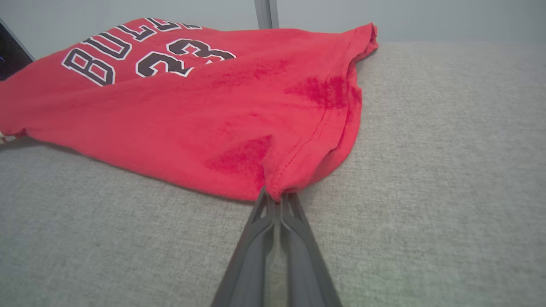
Question: Which sits further from the lens, point (97, 13) or point (395, 76)?
(A) point (395, 76)
(B) point (97, 13)
Answer: (B) point (97, 13)

Question: I'm checking: point (422, 251) further than 0.12 m from the camera?
(A) Yes
(B) No
Answer: (B) No

Question: Point (47, 47) — depth?
(A) 0.78 m
(B) 0.49 m
(C) 1.23 m
Answer: (A) 0.78 m

Question: Tell which is farther away: point (59, 79) or point (133, 235).
(A) point (133, 235)
(B) point (59, 79)
Answer: (B) point (59, 79)

